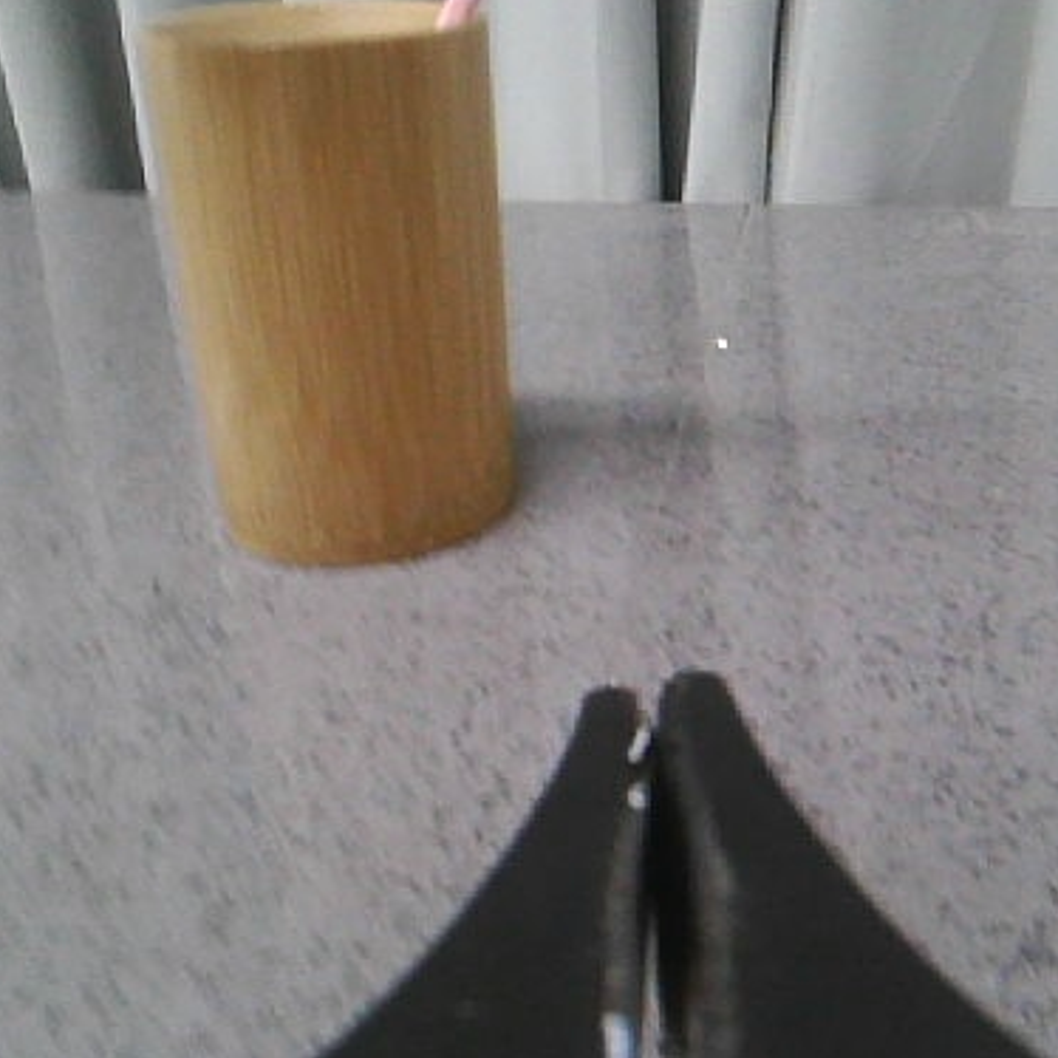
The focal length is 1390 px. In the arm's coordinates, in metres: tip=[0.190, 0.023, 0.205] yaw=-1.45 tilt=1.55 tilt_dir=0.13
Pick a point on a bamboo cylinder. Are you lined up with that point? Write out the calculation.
Bamboo cylinder: at (323, 125)
Going straight down, the gripper lands: below the image
Error right in the image ≈ -0.075 m
Error up in the image ≈ 0.212 m
Image right, in the arm's axes = (cos(yaw), sin(yaw)) = (cos(-1.45), sin(-1.45)) = (0.121, -0.993)
Image up, in the arm's axes = (-sin(yaw), cos(yaw)) = (0.993, 0.121)
Move = error right × image right + error up × image up = -0.075 × (0.121, -0.993) + 0.212 × (0.993, 0.121) = (0.201, 0.100) m
New position = tip + move = (0.190, 0.023) + (0.201, 0.100) = (0.391, 0.123) m
Distance to move = √(0.201² + 0.100²) = 0.225 m
Lined up (within 0.02 m)? 0.225 ≥ 0.02, so no
